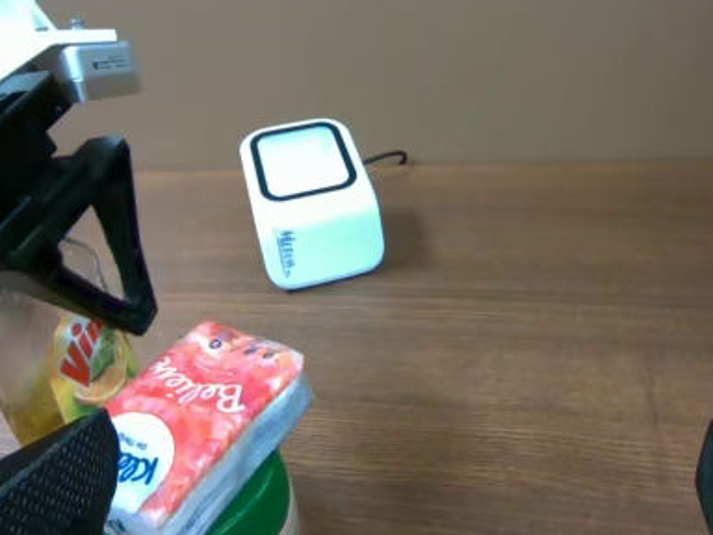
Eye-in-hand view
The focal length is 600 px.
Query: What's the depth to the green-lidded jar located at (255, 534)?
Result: 19.2 cm
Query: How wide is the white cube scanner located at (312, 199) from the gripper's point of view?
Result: 8.7 cm
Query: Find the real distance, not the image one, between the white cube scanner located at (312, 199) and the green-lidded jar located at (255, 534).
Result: 26.8 cm
